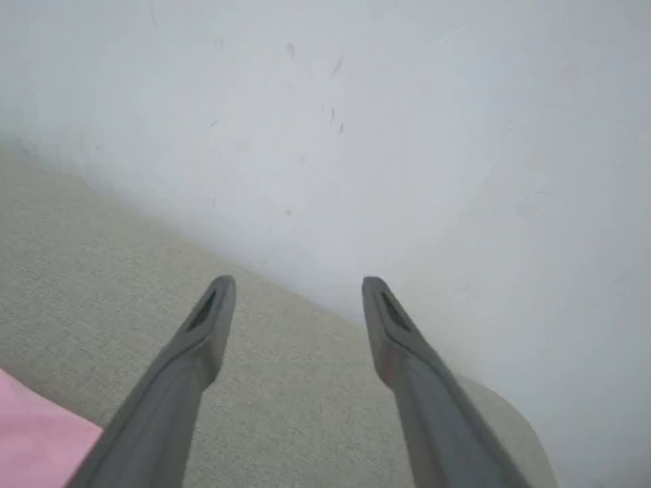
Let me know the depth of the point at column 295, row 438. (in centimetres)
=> That's 27.6 cm.
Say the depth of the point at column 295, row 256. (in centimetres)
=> The point at column 295, row 256 sits about 55.6 cm away.
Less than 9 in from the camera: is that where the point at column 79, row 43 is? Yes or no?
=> no
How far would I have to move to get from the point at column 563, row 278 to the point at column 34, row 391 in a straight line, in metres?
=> I get 0.618 m.
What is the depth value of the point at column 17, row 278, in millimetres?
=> Close to 293 mm.
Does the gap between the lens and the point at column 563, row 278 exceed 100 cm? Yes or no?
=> no
